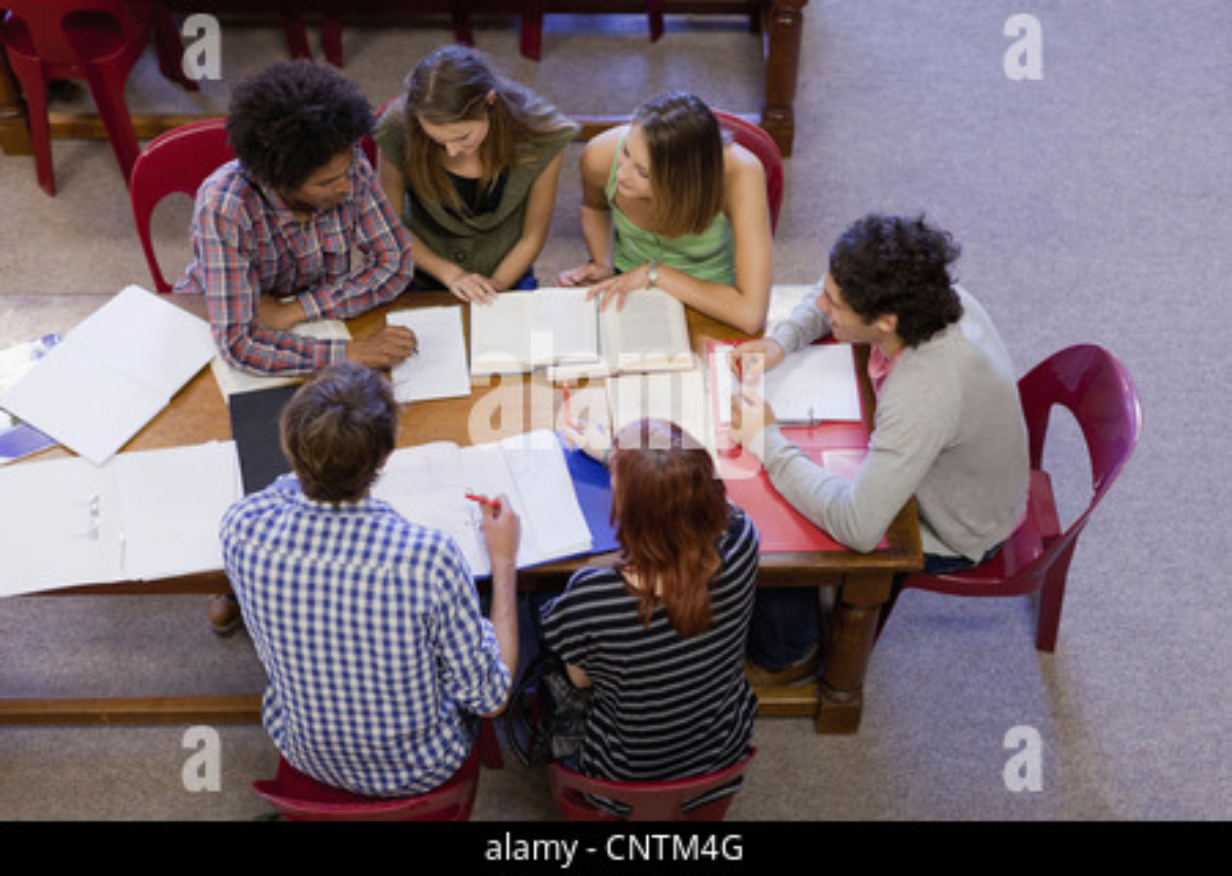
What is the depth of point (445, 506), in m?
2.162
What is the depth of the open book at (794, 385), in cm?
233.6
